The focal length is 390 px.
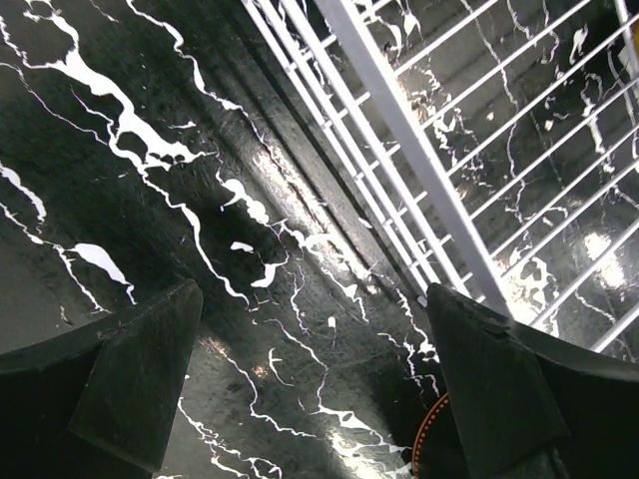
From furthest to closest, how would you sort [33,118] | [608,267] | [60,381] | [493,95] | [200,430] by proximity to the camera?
[608,267], [493,95], [200,430], [33,118], [60,381]

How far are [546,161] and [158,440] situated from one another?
0.268 m

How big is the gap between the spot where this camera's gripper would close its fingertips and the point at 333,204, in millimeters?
74

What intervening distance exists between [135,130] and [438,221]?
17.1cm

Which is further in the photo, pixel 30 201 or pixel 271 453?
pixel 271 453

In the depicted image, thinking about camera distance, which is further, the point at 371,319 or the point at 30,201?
the point at 371,319

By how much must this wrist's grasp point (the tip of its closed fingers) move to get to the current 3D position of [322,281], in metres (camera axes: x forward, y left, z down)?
(0.067, -0.003, 0.002)

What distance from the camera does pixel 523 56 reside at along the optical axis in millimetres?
234

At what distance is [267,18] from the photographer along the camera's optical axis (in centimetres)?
18.0

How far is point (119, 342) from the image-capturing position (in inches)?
3.49

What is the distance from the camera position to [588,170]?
270mm

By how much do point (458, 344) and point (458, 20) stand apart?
0.185 m

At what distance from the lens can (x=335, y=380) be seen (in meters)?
0.232

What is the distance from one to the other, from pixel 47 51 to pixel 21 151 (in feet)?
0.136

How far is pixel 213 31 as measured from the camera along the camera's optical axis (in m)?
0.174

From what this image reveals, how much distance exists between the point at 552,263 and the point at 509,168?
8.3 centimetres

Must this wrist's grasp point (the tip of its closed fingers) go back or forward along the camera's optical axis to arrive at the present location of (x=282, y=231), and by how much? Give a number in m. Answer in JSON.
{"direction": "forward", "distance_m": 0.054}

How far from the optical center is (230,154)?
0.612 ft

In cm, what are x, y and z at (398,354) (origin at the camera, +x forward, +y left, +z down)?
(24.5, -4.9, 7.0)

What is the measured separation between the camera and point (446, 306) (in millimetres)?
132

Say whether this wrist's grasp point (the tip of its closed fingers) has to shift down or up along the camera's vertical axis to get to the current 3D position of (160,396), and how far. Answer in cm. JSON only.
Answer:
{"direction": "down", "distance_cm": 2.5}

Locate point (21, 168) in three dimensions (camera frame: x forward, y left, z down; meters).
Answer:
(0.159, 0.124, -0.031)

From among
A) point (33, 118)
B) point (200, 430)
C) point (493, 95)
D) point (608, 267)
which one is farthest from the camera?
point (608, 267)

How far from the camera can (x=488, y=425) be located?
0.099 meters

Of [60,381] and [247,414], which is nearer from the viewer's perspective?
[60,381]

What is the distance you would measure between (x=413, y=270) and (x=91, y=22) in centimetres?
20.1

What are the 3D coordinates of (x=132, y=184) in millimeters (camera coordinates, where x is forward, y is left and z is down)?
(174, 85, -27)
